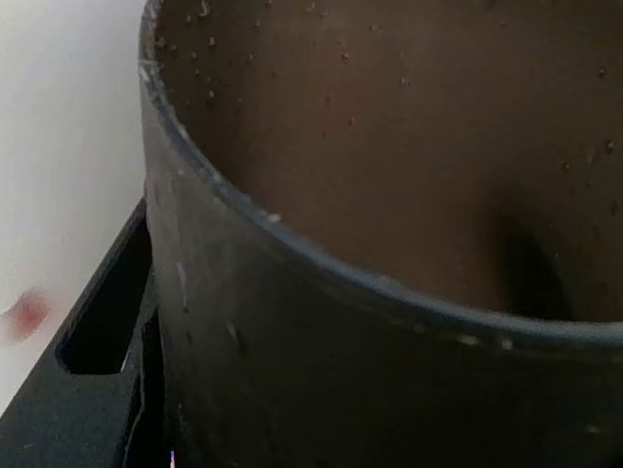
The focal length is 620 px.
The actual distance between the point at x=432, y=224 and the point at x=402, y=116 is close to 2.3 centimetres.
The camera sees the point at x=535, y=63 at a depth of 10.5 centimetres.
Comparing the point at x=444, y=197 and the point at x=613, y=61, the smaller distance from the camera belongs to the point at x=613, y=61.
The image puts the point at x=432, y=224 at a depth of 12.7 centimetres.
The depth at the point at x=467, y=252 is 12.5 centimetres.
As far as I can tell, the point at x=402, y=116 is 11.9 centimetres from the camera.
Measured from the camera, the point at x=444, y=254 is 12.8 centimetres away.
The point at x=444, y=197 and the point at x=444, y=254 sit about 1.2 centimetres from each other.
